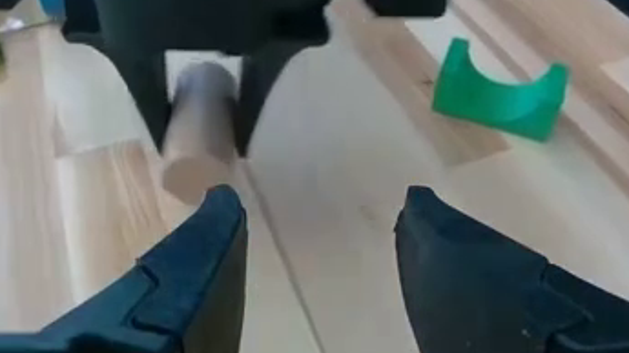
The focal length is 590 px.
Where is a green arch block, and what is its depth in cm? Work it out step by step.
Location: (511, 108)
Opposite edges: (440, 74), (560, 105)
Apparent size = √((560 - 440)² + (105 - 74)²) = 124 px
Actual size ≈ 5.9 cm
Depth = focal length × actual size / apparent size = 590 × 5.9 / 124 = 28.1 cm
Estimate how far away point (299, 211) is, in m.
0.276
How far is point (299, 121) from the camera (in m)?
0.317
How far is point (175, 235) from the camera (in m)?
0.083
